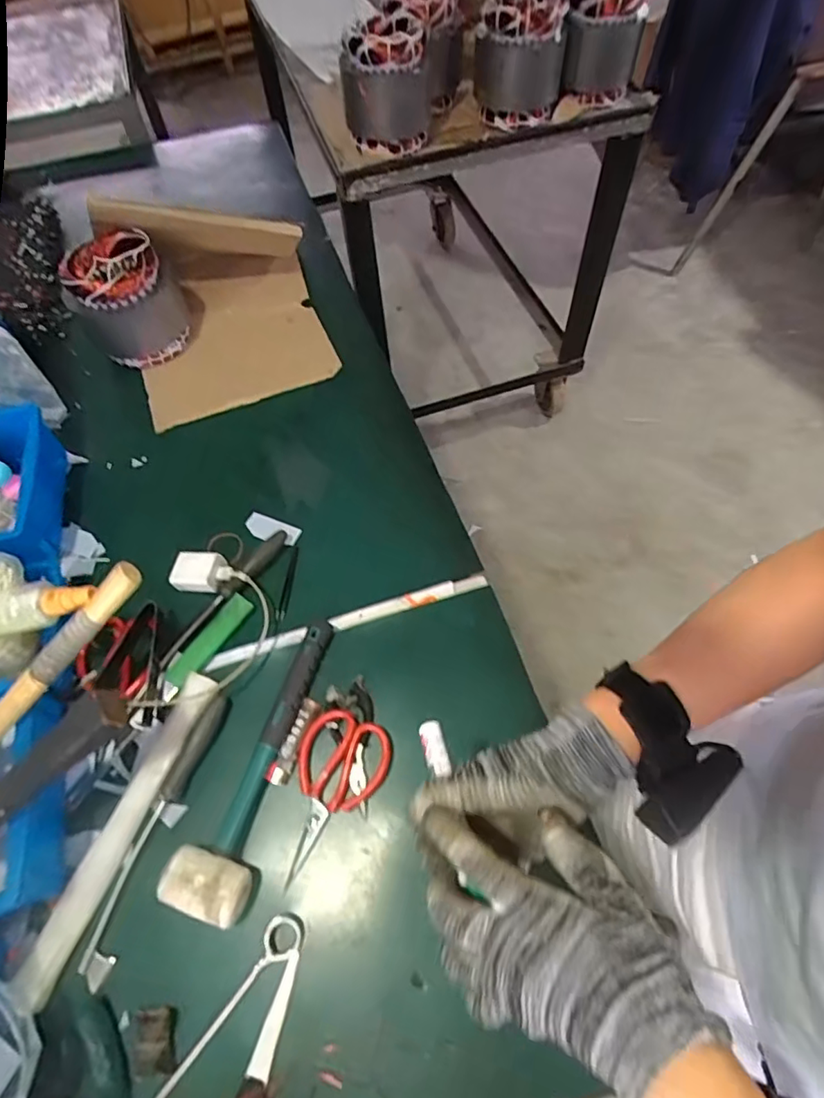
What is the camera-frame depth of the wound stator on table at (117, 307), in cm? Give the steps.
Edges: (88, 240), (166, 362)
Actual size parallel to the image plane ~ 21.1 cm
Apparent size = sqrt((166 - 88)**2 + (362 - 240)**2) = 145 px
Focal length ~ 550 px
Depth = focal length * actual size / apparent size = 550 * 21.1 / 145 = 80.0 cm
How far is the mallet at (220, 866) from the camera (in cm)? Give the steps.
Edges: (333, 627), (166, 907)
Actual size parallel to the image plane ~ 32.7 cm
Apparent size = sqrt((333 - 166)**2 + (907 - 627)**2) = 326 px
Depth = focal length * actual size / apparent size = 550 * 32.7 / 326 = 55.2 cm
